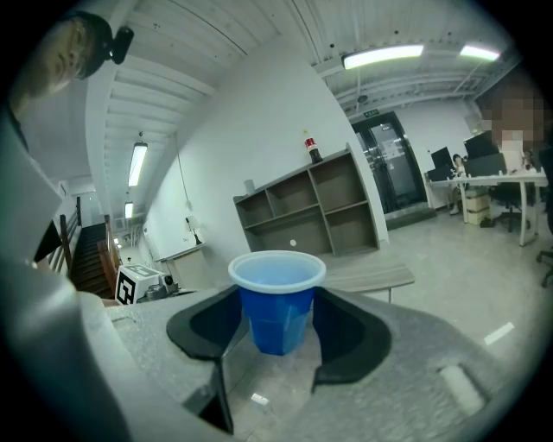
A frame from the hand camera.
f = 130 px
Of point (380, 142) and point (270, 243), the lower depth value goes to point (270, 243).
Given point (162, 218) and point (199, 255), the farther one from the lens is point (162, 218).
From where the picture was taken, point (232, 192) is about 116.3 centimeters away.
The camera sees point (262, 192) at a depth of 91.9 centimeters.
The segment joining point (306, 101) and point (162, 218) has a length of 311.6 centimeters.
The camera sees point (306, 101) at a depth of 72.3 centimeters.
